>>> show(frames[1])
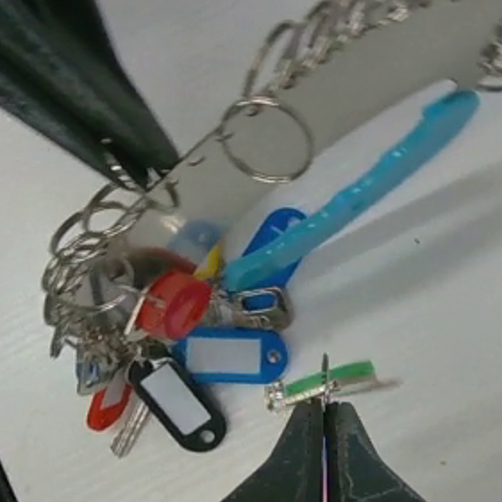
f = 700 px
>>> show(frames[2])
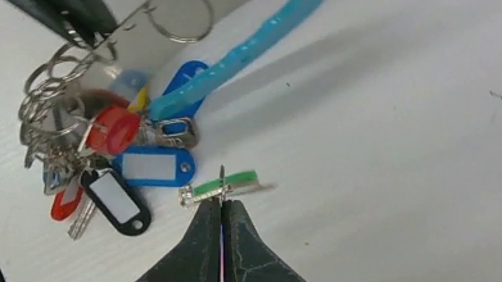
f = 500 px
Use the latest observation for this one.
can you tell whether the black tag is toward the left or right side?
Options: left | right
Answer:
left
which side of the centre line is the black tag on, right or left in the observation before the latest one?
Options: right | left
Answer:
left
